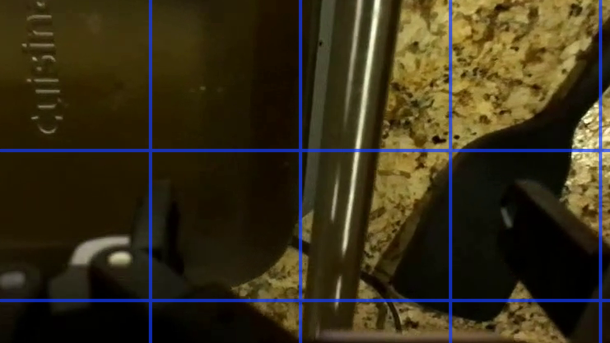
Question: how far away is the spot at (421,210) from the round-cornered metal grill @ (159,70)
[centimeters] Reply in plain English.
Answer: The real-world distance between the round-cornered metal grill @ (159,70) and the spot at (421,210) is approximately 28.6 centimetres.

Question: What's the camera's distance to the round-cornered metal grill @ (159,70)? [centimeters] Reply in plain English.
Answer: The camera is separated from the round-cornered metal grill @ (159,70) by 22.8 centimetres.

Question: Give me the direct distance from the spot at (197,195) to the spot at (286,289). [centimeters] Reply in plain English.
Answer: The Euclidean distance from the spot at (197,195) to the spot at (286,289) measures 24.8 centimetres.

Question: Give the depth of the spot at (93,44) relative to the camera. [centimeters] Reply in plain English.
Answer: From where the picture was taken, the spot at (93,44) is about 21.9 centimetres away.

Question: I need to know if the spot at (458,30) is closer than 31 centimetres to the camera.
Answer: No

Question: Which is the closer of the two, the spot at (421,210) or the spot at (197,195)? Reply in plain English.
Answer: Looking at the spot at (421,210) and the spot at (197,195), the camera sits closer to the spot at (197,195).

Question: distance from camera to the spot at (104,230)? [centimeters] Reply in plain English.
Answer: The spot at (104,230) has a depth from the camera of 26.5 centimetres.

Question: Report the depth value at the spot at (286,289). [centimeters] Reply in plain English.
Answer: The range from the camera to the spot at (286,289) is 49.2 centimetres.

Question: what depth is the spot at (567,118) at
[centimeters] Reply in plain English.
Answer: Seen from the camera, the spot at (567,118) lies at a depth of 42.6 centimetres.

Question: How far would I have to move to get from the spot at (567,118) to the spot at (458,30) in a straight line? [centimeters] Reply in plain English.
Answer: The segment joining the spot at (567,118) and the spot at (458,30) has a length of 9.6 centimetres.

